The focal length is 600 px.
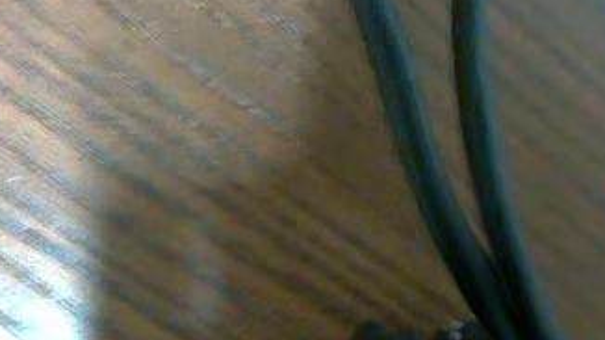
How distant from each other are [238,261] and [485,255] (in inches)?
1.61

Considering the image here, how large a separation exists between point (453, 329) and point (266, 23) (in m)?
0.058

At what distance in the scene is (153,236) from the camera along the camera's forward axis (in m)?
0.099

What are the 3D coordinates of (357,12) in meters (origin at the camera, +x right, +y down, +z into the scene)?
(0.009, -0.027, 0.101)

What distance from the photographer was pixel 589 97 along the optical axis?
0.346 ft

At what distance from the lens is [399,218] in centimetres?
10.2

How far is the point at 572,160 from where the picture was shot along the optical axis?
105 mm

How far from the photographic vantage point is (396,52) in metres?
0.100

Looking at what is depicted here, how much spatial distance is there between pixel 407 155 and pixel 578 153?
0.034 metres

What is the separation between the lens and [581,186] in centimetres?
10.5

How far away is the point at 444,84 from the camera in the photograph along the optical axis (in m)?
0.103

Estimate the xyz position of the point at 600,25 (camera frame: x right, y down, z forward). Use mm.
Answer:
(56, -28, 106)

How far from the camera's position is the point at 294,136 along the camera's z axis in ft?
0.331

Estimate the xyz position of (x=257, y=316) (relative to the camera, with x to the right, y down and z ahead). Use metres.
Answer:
(-0.007, 0.023, 0.100)

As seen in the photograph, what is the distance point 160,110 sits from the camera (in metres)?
0.099

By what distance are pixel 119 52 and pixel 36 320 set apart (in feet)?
0.135

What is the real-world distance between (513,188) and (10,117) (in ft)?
0.265
